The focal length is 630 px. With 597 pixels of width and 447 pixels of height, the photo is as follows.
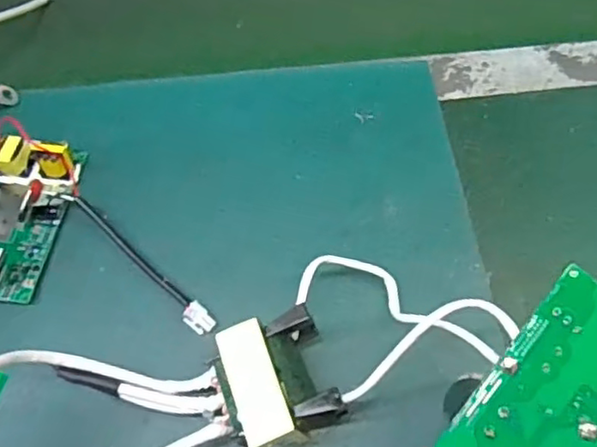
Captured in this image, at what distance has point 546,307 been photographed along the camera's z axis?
0.281 metres

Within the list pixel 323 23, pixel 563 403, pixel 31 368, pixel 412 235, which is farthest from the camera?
pixel 323 23

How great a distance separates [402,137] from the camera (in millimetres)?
489

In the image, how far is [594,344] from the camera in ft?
0.904

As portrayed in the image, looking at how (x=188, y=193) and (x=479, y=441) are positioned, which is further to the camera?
(x=188, y=193)

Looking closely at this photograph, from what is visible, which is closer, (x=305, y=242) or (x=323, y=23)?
(x=305, y=242)

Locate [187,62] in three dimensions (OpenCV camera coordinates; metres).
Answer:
(-0.098, -0.143, 0.554)

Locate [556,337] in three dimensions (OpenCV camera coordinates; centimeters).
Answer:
(11.3, 5.0, 27.6)

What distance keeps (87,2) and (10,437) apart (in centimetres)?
36.5

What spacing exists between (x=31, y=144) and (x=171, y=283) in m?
0.145

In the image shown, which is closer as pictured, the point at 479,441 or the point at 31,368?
the point at 479,441

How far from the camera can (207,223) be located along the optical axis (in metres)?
0.458

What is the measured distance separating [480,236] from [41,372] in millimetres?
302

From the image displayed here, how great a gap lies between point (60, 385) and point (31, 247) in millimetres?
98

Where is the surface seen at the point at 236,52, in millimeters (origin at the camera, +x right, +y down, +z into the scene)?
(-55, -153, 553)

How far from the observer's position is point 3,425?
1.306 ft

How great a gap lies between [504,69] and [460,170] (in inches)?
4.46

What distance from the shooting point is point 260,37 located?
1.893 ft

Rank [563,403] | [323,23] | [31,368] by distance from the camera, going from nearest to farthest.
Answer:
[563,403]
[31,368]
[323,23]

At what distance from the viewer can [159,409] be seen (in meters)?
0.396

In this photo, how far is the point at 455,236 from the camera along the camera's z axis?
1.474 feet

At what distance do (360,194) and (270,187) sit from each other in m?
0.067

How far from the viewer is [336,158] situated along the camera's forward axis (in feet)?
1.573
